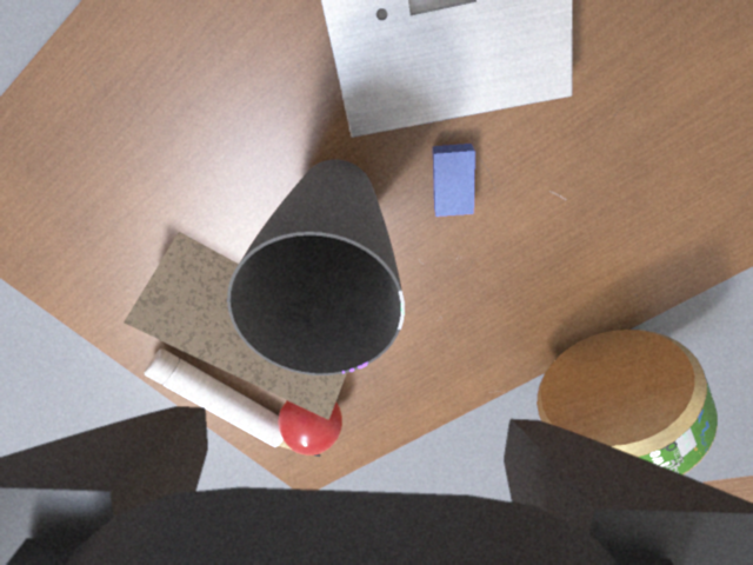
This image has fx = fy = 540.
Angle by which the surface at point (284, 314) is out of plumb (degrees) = 6 degrees
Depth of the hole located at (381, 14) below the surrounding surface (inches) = 0.3 inches
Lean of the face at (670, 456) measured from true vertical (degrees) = 77 degrees
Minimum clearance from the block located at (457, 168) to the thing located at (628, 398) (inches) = 4.3 inches
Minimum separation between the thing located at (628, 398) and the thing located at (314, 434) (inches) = 4.6 inches
